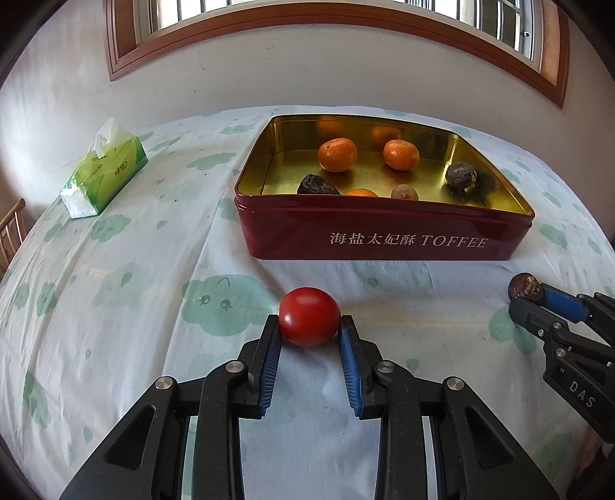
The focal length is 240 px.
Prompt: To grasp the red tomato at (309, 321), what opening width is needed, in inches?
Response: 1.2in

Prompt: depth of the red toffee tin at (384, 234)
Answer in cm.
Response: 14.2cm

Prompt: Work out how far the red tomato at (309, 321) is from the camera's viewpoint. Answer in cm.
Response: 10.6cm

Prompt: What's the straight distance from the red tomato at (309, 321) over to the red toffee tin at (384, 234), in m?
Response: 0.074m

